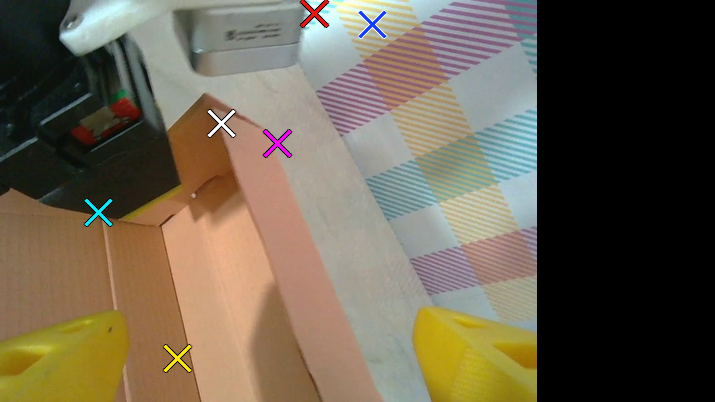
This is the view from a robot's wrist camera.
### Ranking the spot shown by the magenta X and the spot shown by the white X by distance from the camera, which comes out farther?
The spot shown by the magenta X

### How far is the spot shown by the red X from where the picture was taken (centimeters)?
50.2cm

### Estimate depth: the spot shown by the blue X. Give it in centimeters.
47.8cm

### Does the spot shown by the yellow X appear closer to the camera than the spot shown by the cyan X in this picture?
No

